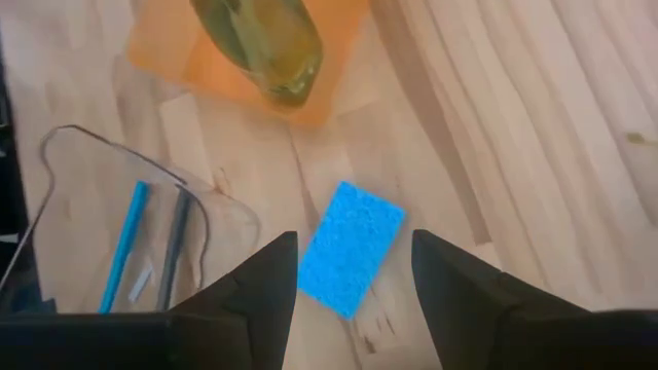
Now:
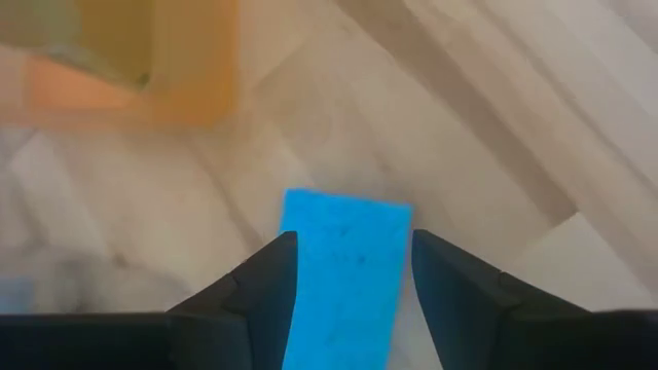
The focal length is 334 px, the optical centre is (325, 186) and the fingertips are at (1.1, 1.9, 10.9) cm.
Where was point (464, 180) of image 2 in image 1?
[438, 205]
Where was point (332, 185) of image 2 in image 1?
[366, 185]
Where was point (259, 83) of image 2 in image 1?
[342, 116]
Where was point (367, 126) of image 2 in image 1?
[395, 158]
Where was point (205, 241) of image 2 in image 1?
[279, 196]
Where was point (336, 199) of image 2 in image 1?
[366, 195]
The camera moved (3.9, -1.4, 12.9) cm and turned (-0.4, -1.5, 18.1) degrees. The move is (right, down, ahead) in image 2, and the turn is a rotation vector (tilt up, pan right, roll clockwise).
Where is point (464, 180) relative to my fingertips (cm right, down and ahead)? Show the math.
In image 1: (438, 205)
Lens distortion: small, but the shift is too small to rely on once the turn is undone
Depth by eye ≈ 16.1 cm
Right of the camera = (x − centre x) × depth / focal length = (464 − 325) × 16.1 / 334 = 6.7 cm
Down from the camera = (y − centre y) × depth / focal length = (180 − 186) × 16.1 / 334 = -0.3 cm
From the fingertips = (right, down, depth) − fingertips = (6.7, -0.3, 16.1) − (1.1, 1.9, 10.9) = (5.6, -2.2, 5.2) cm
Between the fingers? no
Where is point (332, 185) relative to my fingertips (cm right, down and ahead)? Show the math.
In image 1: (366, 185)
Lens distortion: small
Corrected for the turn = (366, 185) rotated by (0.4, 1.5, -18.1) degrees = (372, 169)
Disparity in x = 372 − 332 = 40 px
Pixels from centre = 372 − 325 = 47 px
Depth = (focal length × move right − pixels from centre × move ahead) / disparity = (334 × 3.9 − 47 × 12.9) / 40 = (1302.6 − 606.3) / 40 = 696.3 / 40 = 17.4 cm
Right of the camera = (x − centre x) × depth / focal length = (332 − 325) × 17.4 / 334 = 0.4 cm
Down from the camera = (y − centre y) × depth / focal length = (185 − 186) × 17.4 / 334 = -0.1 cm
From the fingertips = (right, down, depth) − fingertips = (0.4, -0.1, 17.4) − (1.1, 1.9, 10.9) = (-0.7, -2.0, 6.5) cm
Between the fingers? no
